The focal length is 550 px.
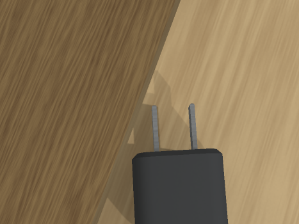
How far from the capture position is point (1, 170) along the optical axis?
2.732 feet

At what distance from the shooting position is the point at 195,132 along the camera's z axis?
0.181 m

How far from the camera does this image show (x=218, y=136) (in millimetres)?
197

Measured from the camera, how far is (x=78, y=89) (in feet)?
2.813

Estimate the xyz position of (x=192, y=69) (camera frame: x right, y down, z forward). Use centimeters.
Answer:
(1.6, -1.6, 20.2)

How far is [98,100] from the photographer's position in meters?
0.855

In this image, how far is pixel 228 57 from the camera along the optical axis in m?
0.203

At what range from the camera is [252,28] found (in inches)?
8.07

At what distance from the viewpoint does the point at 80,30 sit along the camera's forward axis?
87.5 centimetres

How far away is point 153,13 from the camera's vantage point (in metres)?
0.883
